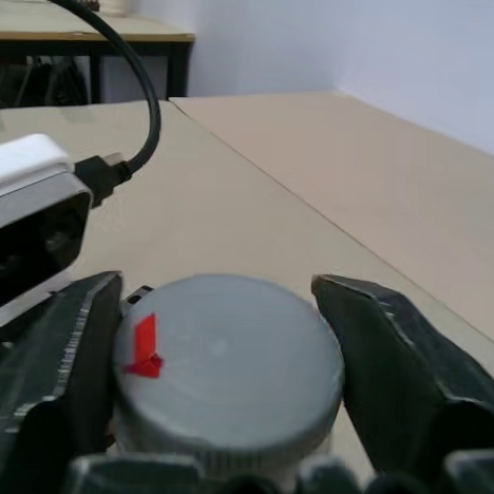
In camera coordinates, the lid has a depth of 78 mm.
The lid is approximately 43 mm in width.
